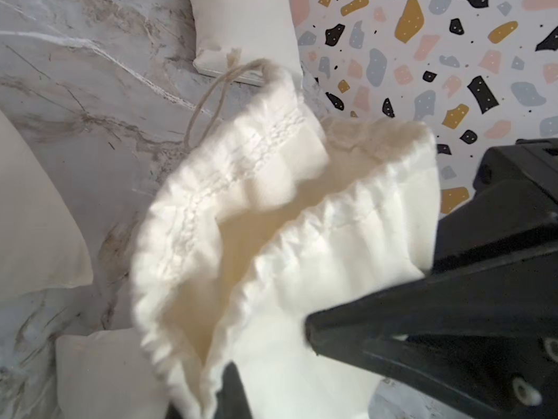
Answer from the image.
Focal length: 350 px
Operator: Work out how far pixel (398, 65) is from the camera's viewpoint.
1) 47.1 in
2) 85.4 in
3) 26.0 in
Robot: 3
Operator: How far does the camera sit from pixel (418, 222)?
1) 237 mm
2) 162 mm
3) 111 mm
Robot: 3
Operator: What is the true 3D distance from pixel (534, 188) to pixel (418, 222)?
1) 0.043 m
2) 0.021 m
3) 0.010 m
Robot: 1
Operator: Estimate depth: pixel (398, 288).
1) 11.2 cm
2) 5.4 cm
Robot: 1
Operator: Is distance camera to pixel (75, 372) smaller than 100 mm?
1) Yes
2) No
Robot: 2
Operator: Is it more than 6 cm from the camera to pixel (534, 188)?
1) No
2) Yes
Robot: 2
